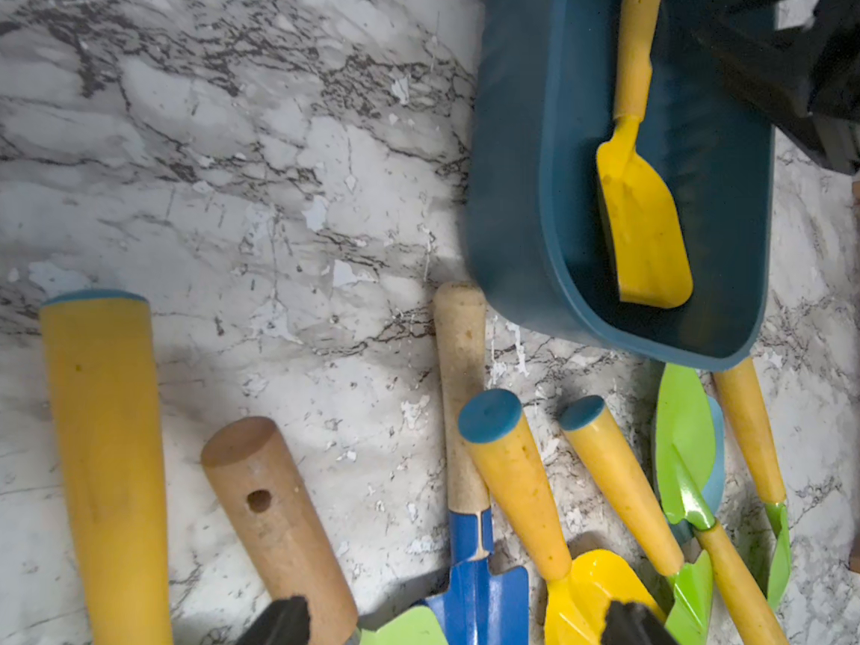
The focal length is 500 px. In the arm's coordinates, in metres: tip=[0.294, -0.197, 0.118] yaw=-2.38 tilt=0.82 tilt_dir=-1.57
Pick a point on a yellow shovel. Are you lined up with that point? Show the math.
Yellow shovel: at (639, 209)
Spot straight below the gripper: (306, 533)
Error right in the picture ~ 0.181 m
Error up in the picture ~ 0.133 m
Picture right, in the arm's axes = (cos(yaw), sin(yaw)) = (cos(-2.38), sin(-2.38)) = (-0.724, -0.690)
Picture up, in the arm's axes = (-sin(yaw), cos(yaw)) = (0.690, -0.724)
Move = error right * picture right + error up * picture up = 0.181 * (-0.724, -0.690) + 0.133 * (0.690, -0.724) = (-0.039, -0.221) m
New position = tip + move = (0.294, -0.197) + (-0.039, -0.221) = (0.255, -0.418) m
Distance to move = sqrt((-0.039)**2 + (-0.221)**2) = 0.224 m
Lined up (within 0.02 m)? 0.224 >= 0.02, so no
